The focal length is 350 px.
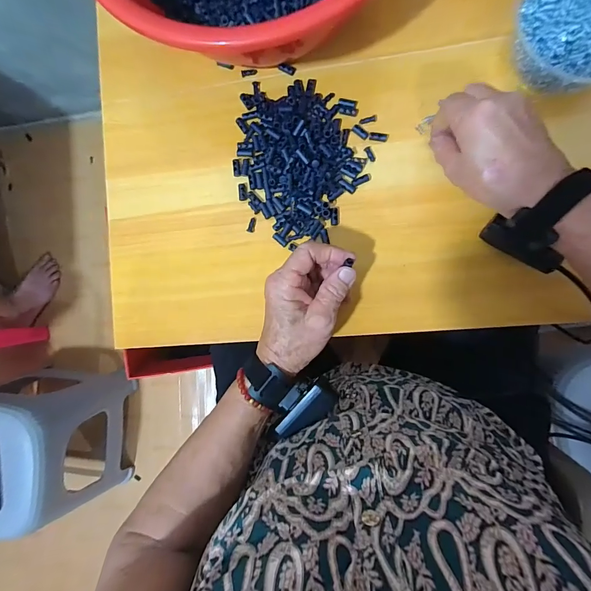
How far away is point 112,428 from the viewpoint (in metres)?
0.84

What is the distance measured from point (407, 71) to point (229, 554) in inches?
18.52

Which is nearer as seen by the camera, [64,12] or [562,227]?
[562,227]

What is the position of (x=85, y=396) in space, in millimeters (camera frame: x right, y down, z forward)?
(-519, 246, 832)

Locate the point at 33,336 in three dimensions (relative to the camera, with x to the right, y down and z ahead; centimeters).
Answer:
(-76.6, 11.9, 97.8)

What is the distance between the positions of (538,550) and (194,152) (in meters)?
0.45

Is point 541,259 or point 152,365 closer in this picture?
point 541,259

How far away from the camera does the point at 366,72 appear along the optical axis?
0.39 m

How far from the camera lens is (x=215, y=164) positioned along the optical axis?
1.299 feet

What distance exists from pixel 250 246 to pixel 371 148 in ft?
0.56

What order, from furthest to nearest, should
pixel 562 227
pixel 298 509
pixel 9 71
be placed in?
1. pixel 9 71
2. pixel 562 227
3. pixel 298 509

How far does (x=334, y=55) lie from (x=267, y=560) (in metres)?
0.48

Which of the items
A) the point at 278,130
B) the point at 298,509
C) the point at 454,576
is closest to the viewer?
the point at 454,576

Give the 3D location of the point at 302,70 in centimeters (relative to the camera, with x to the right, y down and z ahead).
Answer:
(0.7, -25.3, 39.4)

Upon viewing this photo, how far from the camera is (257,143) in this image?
39.1 centimetres

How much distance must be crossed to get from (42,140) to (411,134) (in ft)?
3.69

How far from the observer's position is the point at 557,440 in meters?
0.56

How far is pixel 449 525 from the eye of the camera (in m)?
0.22

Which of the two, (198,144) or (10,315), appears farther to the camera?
(10,315)

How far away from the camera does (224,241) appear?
0.39 meters

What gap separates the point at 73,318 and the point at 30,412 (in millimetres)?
384

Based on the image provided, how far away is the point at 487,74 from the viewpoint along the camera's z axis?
0.38 meters

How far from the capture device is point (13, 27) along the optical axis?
2.193ft
